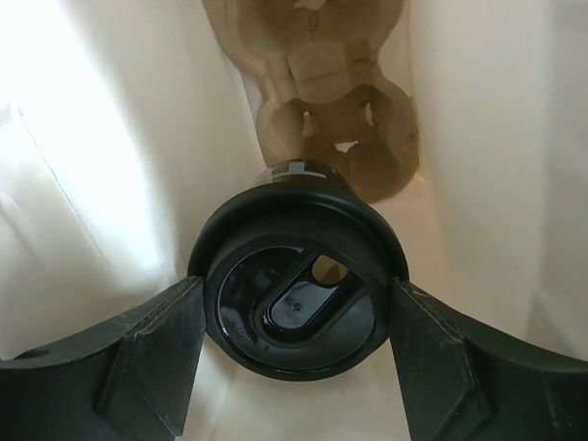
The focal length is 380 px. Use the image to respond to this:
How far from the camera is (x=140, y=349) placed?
88 mm

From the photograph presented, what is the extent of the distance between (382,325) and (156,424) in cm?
7.9

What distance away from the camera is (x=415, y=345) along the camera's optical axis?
114 millimetres

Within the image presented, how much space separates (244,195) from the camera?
0.14 m

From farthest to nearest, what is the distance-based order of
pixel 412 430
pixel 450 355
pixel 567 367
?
pixel 412 430 → pixel 450 355 → pixel 567 367

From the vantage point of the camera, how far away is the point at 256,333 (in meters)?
0.14

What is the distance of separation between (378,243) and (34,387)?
110 millimetres

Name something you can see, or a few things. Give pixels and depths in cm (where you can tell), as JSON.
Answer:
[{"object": "black-lidded takeout coffee", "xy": [298, 288], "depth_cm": 13.9}, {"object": "cardboard cup carrier", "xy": [329, 99]}]

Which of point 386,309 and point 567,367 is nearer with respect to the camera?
point 567,367

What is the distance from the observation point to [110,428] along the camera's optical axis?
75 millimetres

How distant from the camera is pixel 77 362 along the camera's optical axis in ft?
0.21

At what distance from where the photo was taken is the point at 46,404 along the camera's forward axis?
0.06m

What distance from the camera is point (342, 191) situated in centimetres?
13.7

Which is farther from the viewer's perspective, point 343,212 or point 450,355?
point 343,212

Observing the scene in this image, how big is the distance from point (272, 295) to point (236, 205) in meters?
0.04

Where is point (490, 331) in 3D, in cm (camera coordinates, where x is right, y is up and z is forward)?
(4.7, -2.7, 9.1)

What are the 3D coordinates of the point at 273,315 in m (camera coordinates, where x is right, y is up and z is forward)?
(-0.008, -0.036, 0.144)

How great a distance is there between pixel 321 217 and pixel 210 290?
0.05 metres
